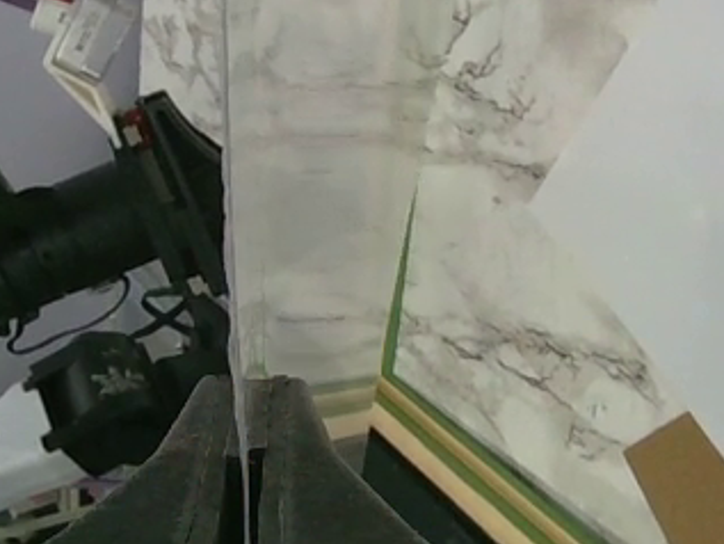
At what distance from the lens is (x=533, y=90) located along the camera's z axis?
0.392 metres

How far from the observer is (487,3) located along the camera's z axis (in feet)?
1.334

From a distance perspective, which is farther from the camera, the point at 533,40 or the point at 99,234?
the point at 99,234

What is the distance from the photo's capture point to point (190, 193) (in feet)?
1.434

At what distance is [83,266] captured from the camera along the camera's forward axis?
0.439m

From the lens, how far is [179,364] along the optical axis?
60.9 cm

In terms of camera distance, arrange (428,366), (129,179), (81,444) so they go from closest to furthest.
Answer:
(129,179)
(428,366)
(81,444)

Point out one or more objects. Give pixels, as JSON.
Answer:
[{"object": "thin clear pane", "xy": [314, 60]}]

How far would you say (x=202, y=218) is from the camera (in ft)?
1.439

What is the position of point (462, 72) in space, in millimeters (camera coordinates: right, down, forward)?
(47, -94, 427)

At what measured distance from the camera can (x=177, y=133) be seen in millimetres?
438

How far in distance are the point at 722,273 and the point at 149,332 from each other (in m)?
0.419

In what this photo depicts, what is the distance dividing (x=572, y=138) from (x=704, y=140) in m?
0.062

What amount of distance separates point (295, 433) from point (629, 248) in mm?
280

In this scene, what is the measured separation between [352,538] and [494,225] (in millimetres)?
355

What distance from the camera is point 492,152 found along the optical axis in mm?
419

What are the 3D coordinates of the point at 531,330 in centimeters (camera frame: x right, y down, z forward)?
(7.6, 2.6, 41.5)

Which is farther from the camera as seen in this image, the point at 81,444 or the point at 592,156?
the point at 81,444
